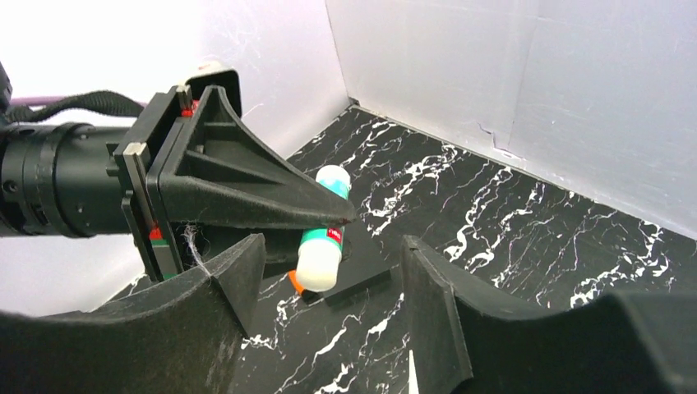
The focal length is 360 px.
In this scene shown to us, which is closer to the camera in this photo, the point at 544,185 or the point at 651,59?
the point at 651,59

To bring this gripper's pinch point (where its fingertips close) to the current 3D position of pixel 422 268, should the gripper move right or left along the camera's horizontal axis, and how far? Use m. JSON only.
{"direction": "right", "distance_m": 0.029}

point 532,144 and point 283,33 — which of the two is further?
point 283,33

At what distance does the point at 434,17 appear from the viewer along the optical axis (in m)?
0.571

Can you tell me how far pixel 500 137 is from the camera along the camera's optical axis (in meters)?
0.619

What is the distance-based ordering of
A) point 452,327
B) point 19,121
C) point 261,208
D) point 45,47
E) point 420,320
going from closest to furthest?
1. point 452,327
2. point 420,320
3. point 261,208
4. point 19,121
5. point 45,47

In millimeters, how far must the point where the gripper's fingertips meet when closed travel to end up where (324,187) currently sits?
35

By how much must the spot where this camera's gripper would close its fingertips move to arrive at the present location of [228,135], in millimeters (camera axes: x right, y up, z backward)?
(-57, 52, -40)

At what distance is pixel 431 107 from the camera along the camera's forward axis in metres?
0.695

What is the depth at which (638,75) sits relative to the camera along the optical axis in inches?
16.70

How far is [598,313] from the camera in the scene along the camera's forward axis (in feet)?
0.120

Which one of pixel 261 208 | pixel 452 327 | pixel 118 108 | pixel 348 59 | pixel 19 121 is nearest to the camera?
pixel 452 327

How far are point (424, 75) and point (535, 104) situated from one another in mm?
205

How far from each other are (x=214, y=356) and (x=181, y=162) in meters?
0.088

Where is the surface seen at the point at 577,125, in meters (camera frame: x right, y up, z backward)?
(0.331, 0.108, -0.512)

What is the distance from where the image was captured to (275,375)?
0.459 metres

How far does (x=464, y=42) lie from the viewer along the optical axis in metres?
0.561

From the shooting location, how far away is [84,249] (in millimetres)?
583

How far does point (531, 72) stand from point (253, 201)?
513mm

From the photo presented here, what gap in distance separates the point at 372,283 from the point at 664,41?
447mm

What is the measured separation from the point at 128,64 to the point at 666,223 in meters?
0.796

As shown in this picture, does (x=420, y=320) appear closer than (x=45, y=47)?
Yes

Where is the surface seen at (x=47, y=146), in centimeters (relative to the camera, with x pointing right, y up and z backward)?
(-13.9, 2.5, -16.2)

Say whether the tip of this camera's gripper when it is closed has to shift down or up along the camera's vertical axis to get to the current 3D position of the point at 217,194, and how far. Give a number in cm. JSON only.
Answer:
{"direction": "up", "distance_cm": 2.0}

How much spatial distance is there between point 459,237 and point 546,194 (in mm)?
163

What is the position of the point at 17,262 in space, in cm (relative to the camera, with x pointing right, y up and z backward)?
(-49.0, -9.1, -52.1)

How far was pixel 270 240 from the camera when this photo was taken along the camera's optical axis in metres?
0.179
